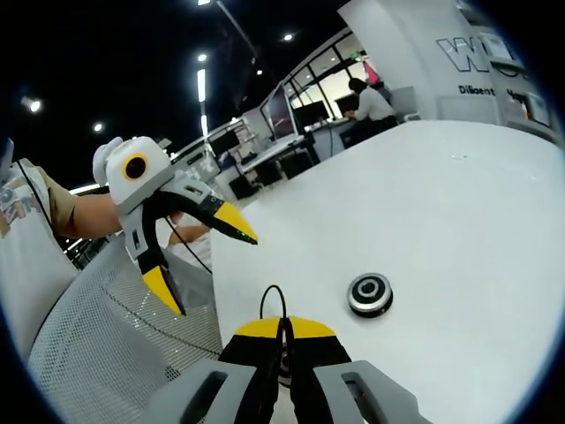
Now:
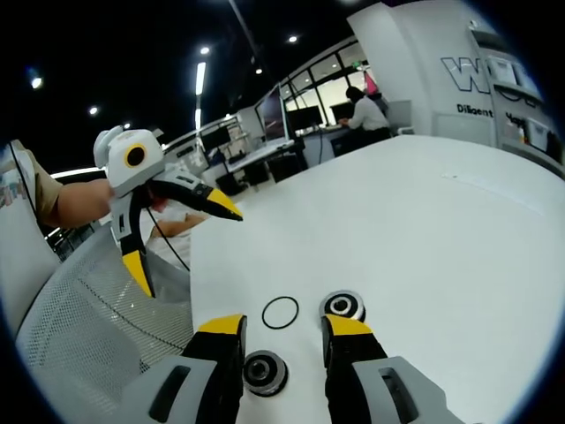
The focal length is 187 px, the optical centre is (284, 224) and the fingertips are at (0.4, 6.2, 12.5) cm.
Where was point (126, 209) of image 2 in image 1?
[138, 224]
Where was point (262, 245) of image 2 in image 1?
[282, 241]
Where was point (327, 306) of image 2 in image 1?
[355, 290]
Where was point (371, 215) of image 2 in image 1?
[387, 202]
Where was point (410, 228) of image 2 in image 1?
[427, 210]
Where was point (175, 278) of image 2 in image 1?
[198, 278]
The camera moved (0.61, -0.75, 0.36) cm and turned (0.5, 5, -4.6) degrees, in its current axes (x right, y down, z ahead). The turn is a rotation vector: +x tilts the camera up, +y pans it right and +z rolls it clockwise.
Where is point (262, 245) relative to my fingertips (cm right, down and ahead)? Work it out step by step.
In image 1: (282, 241)
Lens distortion: small
Without the rotation = (282, 241) rotated by (-0.5, -5, 4.6) degrees = (264, 242)
Shift in y = 242 − 245 = -3 px, too small to triangulate
Depth by eye ≈ 32.5 cm
Right of the camera = (x − centre x) × depth ÷ focal length = (262 − 284) × 32.5 ÷ 187 = -3.8 cm
Down from the camera = (y − centre y) × depth ÷ focal length = (245 − 224) × 32.5 ÷ 187 = 3.6 cm
From the fingertips = (right, down, depth) − fingertips = (-3.8, 3.6, 32.5) − (0.4, 6.2, 12.5) = (-4.2, -2.6, 20.0) cm
Between the fingers? no
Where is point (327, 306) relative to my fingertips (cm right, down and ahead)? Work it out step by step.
In image 1: (355, 290)
Lens distortion: small
Without the rotation = (355, 290) rotated by (-0.5, -5, 4.6) degrees = (332, 295)
Shift in y = 295 − 306 = -11 px
Pixels from centre = 295 − 224 = 71 px
Depth = (focal length × move down − pixels from centre × move ahead) ÷ shift = (187 × (-0.75) − 71 × 0.36) ÷ (-11) = (-140.25 − 25.56) ÷ (-11) = -165.81 ÷ (-11) = 15.1 cm
Right of the camera ≈ 3.8 cm
Down from the camera ≈ 7.3 cm
From the fingertips = (right, down, depth) − fingertips = (3.8, 7.3, 15.1) − (0.4, 6.2, 12.5) = (3.4, 1.1, 2.6) cm
Between the fingers? no
